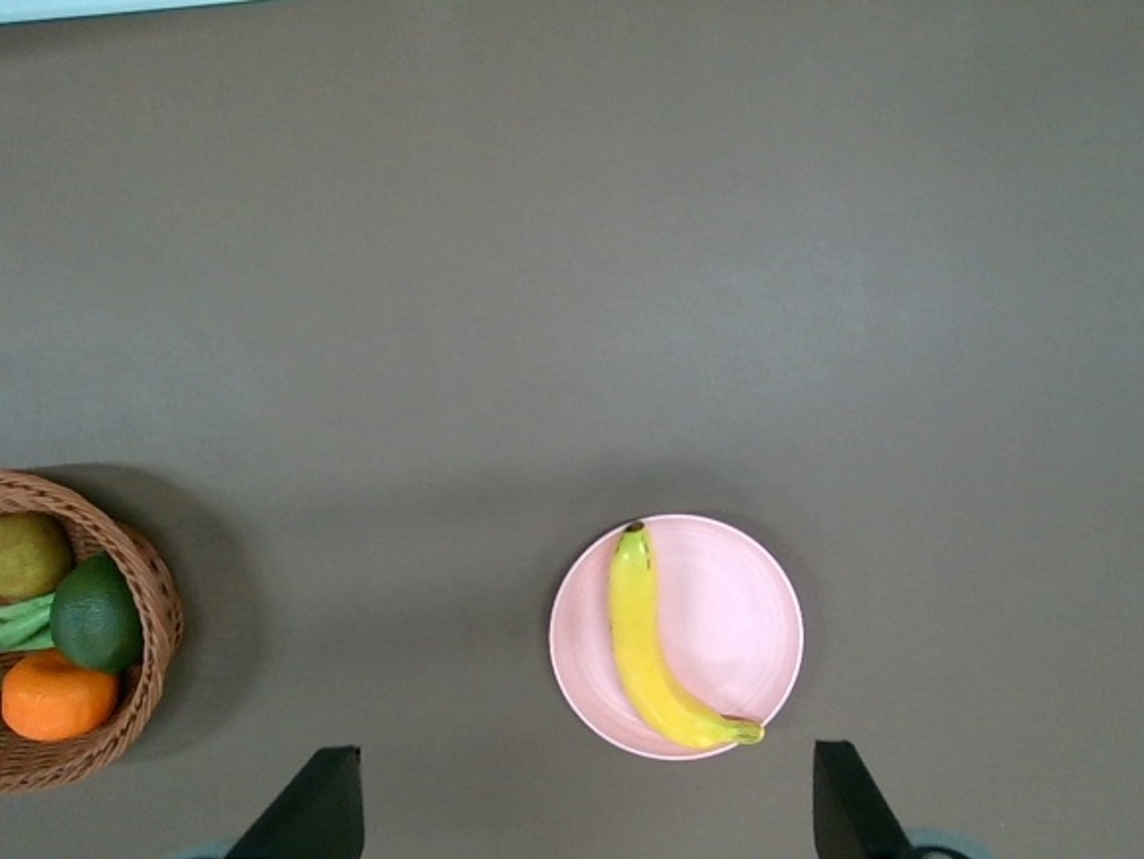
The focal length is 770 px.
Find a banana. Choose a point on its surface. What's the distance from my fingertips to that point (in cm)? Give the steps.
Where the fingertips would meet: at (587, 757), depth ≈ 16.4 cm
Banana: at (662, 701), depth ≈ 58.6 cm
Forward = object depth - fingertip depth = 58.6 - 16.4 = 42.2 cm
Right of the fingertips ≈ 2.9 cm
Down from the fingertips ≈ 11.1 cm
Total distance = √(forward² + right² + down²) = √(42.2² + 2.9² + 11.1²) = 43.7 cm
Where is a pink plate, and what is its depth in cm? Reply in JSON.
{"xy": [733, 632], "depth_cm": 61.6}
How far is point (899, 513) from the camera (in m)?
0.607
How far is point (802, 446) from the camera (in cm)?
60.3
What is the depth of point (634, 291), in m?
0.592
